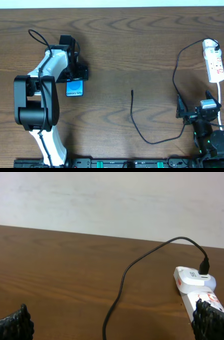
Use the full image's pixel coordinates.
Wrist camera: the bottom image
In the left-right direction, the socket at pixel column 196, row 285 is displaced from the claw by 16.8 cm to the right.
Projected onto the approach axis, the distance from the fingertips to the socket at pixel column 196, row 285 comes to 19.7 cm.
